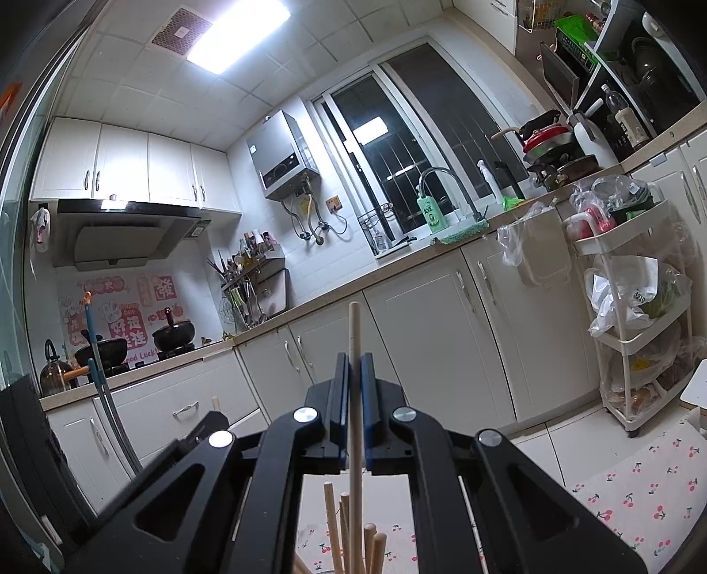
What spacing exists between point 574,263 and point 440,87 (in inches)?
57.27

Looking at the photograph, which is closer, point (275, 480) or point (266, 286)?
point (275, 480)

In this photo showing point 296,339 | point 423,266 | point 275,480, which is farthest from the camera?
point 296,339

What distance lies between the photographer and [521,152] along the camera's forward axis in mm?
1173

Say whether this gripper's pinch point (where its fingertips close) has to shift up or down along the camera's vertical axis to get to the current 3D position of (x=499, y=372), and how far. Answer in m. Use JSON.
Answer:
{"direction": "down", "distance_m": 0.223}

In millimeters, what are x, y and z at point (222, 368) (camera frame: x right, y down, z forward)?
(-636, 341, 1158)

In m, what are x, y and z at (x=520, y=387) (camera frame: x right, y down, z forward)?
(0.574, 0.315, 0.785)

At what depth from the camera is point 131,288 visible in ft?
4.177

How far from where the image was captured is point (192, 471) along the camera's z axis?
0.052 m

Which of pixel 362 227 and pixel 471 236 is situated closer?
pixel 471 236

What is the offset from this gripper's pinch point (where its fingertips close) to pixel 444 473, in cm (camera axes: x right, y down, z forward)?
(2.2, 0.9, -7.2)

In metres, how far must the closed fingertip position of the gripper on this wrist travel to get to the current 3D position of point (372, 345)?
0.874

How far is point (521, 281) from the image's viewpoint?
73.4cm

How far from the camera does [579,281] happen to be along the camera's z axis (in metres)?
0.631

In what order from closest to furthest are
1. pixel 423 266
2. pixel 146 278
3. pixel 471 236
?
pixel 471 236
pixel 423 266
pixel 146 278

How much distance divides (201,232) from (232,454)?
197.2 centimetres

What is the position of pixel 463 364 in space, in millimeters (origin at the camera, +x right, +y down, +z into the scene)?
(367, 233, 862)

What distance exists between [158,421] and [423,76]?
2397 mm

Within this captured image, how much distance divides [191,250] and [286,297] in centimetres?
91.4

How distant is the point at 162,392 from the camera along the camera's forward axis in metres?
0.837

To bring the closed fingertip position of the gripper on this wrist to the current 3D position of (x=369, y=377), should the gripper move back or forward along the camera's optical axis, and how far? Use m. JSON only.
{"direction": "back", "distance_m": 0.029}

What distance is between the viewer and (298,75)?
141.9cm

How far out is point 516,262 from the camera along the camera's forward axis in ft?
2.260

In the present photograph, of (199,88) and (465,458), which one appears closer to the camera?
(465,458)

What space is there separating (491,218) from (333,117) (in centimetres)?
149.1

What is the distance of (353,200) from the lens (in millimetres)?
1556

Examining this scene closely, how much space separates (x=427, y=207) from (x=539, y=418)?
1.158 m
